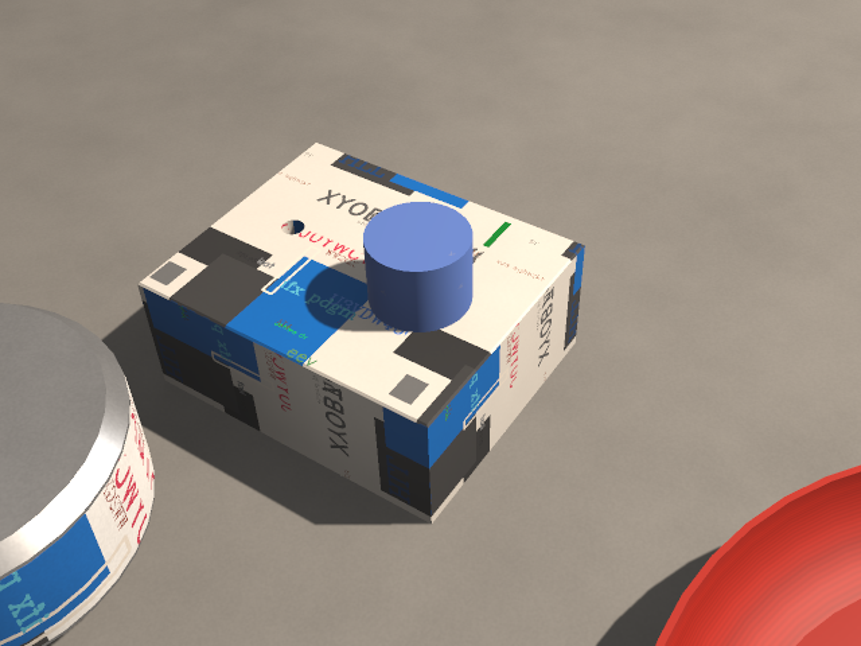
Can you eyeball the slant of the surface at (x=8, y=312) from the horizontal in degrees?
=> 1
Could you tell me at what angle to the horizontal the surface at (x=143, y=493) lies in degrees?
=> 90
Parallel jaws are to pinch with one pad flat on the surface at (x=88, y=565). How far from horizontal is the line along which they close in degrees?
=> 0
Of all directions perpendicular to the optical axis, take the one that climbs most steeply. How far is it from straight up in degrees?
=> 44
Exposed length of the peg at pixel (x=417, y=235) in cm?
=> 2
